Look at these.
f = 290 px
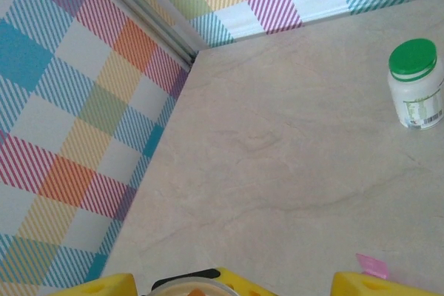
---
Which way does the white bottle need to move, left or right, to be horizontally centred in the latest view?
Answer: left
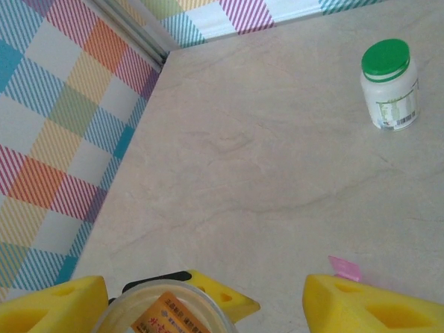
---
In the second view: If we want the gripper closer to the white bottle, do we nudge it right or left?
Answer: right
